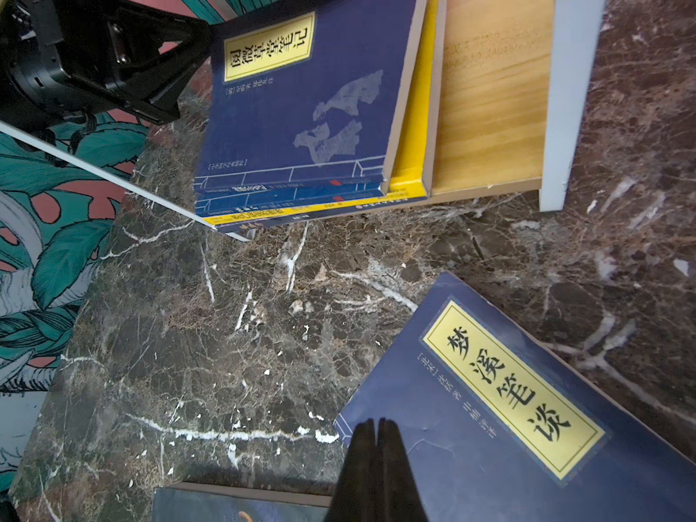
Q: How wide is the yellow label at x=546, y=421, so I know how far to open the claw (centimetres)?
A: 3.0 centimetres.
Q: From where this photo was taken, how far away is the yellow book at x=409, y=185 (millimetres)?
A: 164 millimetres.
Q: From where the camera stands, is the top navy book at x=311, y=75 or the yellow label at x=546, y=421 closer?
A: The yellow label.
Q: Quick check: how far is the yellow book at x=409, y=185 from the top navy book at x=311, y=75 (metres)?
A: 0.103 metres.
